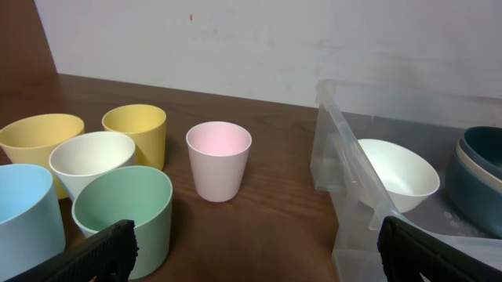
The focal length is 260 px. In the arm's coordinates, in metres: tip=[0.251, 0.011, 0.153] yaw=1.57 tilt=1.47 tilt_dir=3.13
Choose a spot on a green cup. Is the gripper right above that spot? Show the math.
Green cup: at (128, 194)
Going straight down, the gripper lands: below the image
Error right in the image ≈ -0.111 m
Error up in the image ≈ 0.124 m
Image right, in the arm's axes = (cos(yaw), sin(yaw)) = (cos(1.57), sin(1.57)) = (0.001, 1.000)
Image up, in the arm's axes = (-sin(yaw), cos(yaw)) = (-1.000, 0.001)
Move = error right * image right + error up * image up = -0.111 * (0.001, 1.000) + 0.124 * (-1.000, 0.001) = (-0.124, -0.111) m
Goal = tip + move = (0.251, 0.011) + (-0.124, -0.111) = (0.127, -0.100) m
Distance to move = sqrt((-0.124)^2 + (-0.111)^2) = 0.166 m
Lined up (within 0.02 m)? 0.166 >= 0.02, so no
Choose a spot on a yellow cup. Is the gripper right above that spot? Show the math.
Yellow cup: at (32, 136)
Going straight down, the gripper lands: below the image
Error right in the image ≈ -0.254 m
Error up in the image ≈ 0.196 m
Image right, in the arm's axes = (cos(yaw), sin(yaw)) = (cos(1.57), sin(1.57)) = (0.001, 1.000)
Image up, in the arm's axes = (-sin(yaw), cos(yaw)) = (-1.000, 0.001)
Move = error right * image right + error up * image up = -0.254 * (0.001, 1.000) + 0.196 * (-1.000, 0.001) = (-0.196, -0.254) m
Goal = tip + move = (0.251, 0.011) + (-0.196, -0.254) = (0.055, -0.243) m
Distance to move = sqrt((-0.196)^2 + (-0.254)^2) = 0.321 m
Lined up (within 0.02 m)? 0.321 >= 0.02, so no
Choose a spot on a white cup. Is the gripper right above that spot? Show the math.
White cup: at (98, 152)
Going straight down, the gripper lands: below the image
Error right in the image ≈ -0.166 m
Error up in the image ≈ 0.177 m
Image right, in the arm's axes = (cos(yaw), sin(yaw)) = (cos(1.57), sin(1.57)) = (0.001, 1.000)
Image up, in the arm's axes = (-sin(yaw), cos(yaw)) = (-1.000, 0.001)
Move = error right * image right + error up * image up = -0.166 * (0.001, 1.000) + 0.177 * (-1.000, 0.001) = (-0.177, -0.166) m
Goal = tip + move = (0.251, 0.011) + (-0.177, -0.166) = (0.074, -0.155) m
Distance to move = sqrt((-0.177)^2 + (-0.166)^2) = 0.243 m
Lined up (within 0.02 m)? 0.243 >= 0.02, so no
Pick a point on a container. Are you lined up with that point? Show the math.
Container: at (419, 118)
Going straight down, the gripper lands: below the image
Error right in the image ≈ 0.256 m
Error up in the image ≈ 0.276 m
Image right, in the arm's axes = (cos(yaw), sin(yaw)) = (cos(1.57), sin(1.57)) = (0.001, 1.000)
Image up, in the arm's axes = (-sin(yaw), cos(yaw)) = (-1.000, 0.001)
Move = error right * image right + error up * image up = 0.256 * (0.001, 1.000) + 0.276 * (-1.000, 0.001) = (-0.276, 0.256) m
Goal = tip + move = (0.251, 0.011) + (-0.276, 0.256) = (-0.025, 0.267) m
Distance to move = sqrt((-0.276)^2 + 0.256^2) = 0.376 m
Lined up (within 0.02 m)? 0.376 >= 0.02, so no
